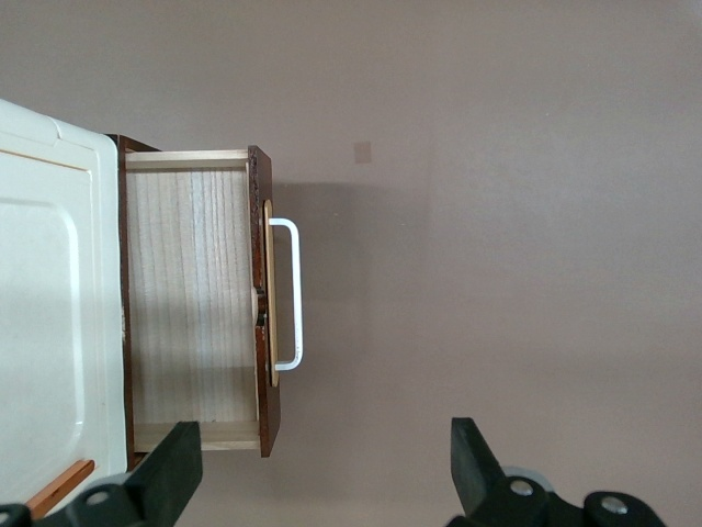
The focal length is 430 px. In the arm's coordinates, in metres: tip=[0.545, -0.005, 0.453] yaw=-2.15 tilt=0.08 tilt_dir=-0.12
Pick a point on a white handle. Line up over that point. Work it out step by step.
White handle: at (281, 222)
Where the gripper would land: (355, 275)
Gap right in the picture ≈ -0.075 m
Gap up in the picture ≈ 0.074 m
Picture right, in the arm's axes = (cos(yaw), sin(yaw)) = (cos(-2.15), sin(-2.15)) = (-0.547, -0.837)
Picture up, in the arm's axes = (-sin(yaw), cos(yaw)) = (0.837, -0.547)
Move = gap right × picture right + gap up × picture up = -0.075 × (-0.547, -0.837) + 0.074 × (0.837, -0.547) = (0.103, 0.022) m
New position = tip + move = (0.545, -0.005) + (0.103, 0.022) = (0.648, 0.017) m
Distance to move = √(0.103² + 0.022²) = 0.105 m
Lined up before the move (within 0.02 m)? 0.105 ≥ 0.02, so no
